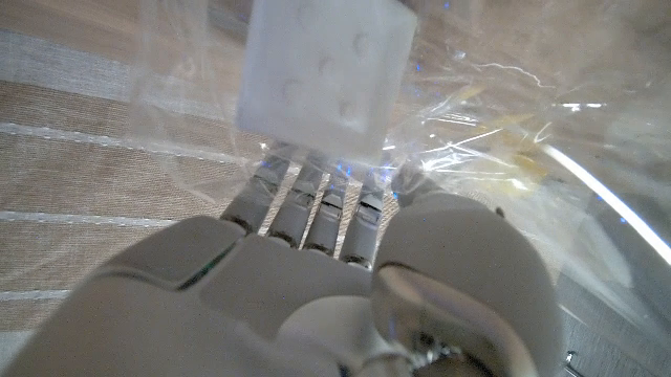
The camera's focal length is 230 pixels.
In camera coordinates, the point at (173,185) has a depth of 34 cm.
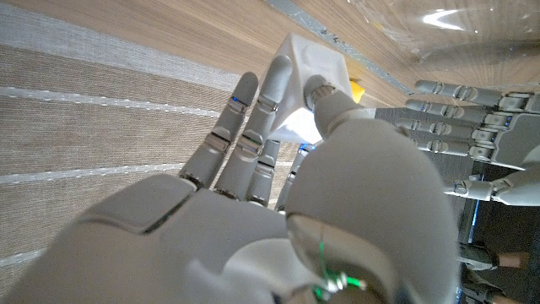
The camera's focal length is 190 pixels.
In camera coordinates, the point at (261,69) has a depth of 39 cm.
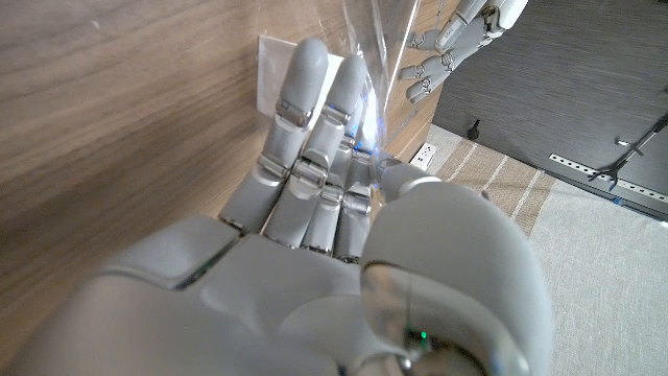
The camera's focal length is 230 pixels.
In camera coordinates, the box at (272,56) has a depth of 18 cm.
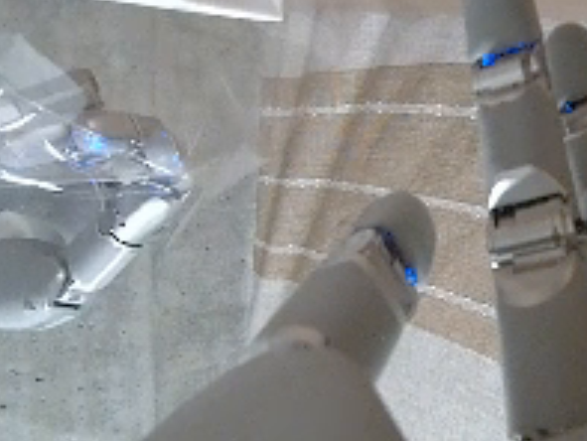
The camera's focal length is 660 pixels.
In camera coordinates, the point at (430,189) has a depth of 83 cm.
